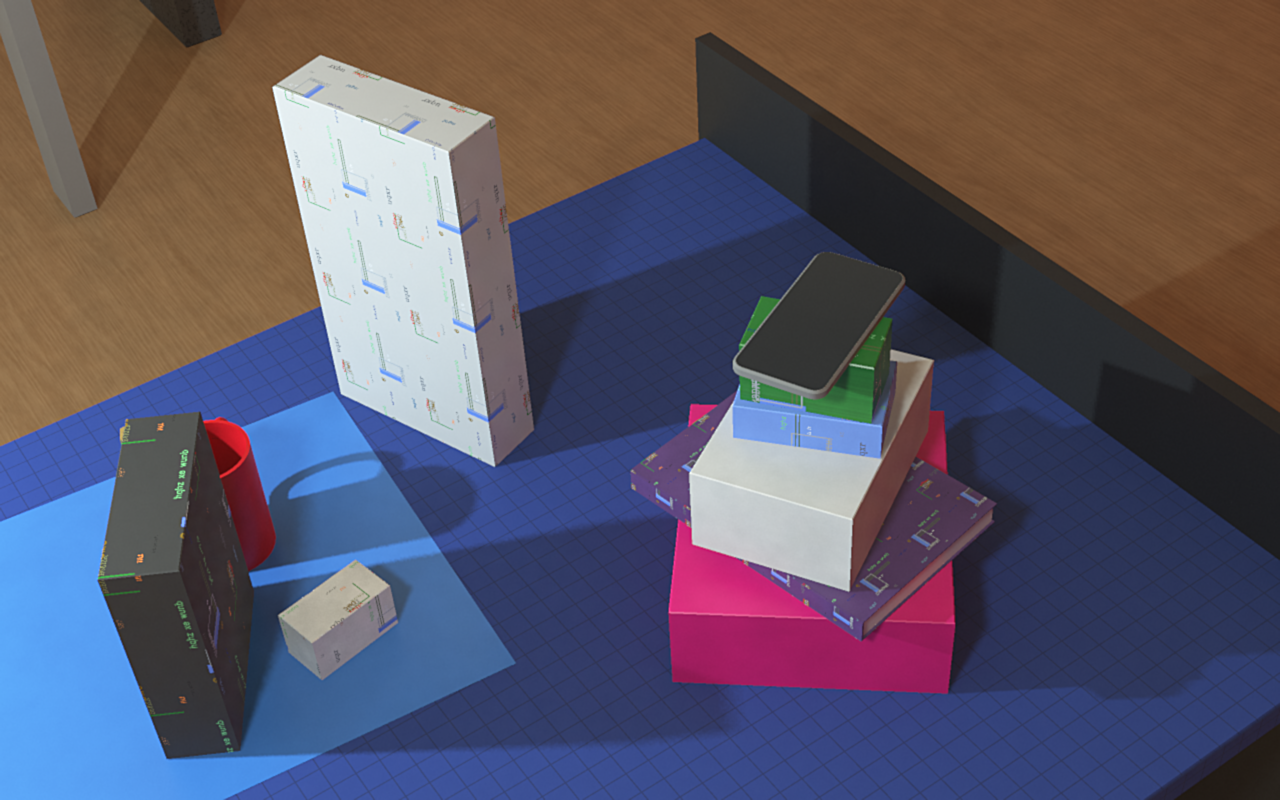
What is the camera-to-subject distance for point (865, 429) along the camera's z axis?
1250 mm

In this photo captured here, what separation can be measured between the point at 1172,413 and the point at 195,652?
2.651 feet

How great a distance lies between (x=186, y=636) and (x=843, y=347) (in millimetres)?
508

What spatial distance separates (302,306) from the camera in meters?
2.724

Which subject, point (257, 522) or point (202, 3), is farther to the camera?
point (202, 3)

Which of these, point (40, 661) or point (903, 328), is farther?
point (903, 328)

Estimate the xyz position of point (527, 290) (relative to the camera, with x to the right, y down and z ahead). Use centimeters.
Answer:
(-11.2, -10.9, 172.6)

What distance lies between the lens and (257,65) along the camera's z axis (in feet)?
10.741

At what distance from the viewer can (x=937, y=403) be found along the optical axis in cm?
157.3

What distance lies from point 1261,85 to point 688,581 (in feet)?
7.032

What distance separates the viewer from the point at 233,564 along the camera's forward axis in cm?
137.0

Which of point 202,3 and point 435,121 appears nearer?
point 435,121

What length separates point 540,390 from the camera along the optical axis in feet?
5.294

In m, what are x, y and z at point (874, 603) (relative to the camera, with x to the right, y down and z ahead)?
(0.171, 0.148, 1.265)

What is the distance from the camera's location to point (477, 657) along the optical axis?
138.0 centimetres

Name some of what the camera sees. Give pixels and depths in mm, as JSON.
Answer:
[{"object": "phone", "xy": [819, 325], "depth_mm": 1235}]

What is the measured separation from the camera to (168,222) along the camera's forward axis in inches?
114.58

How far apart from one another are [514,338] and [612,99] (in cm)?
170.6
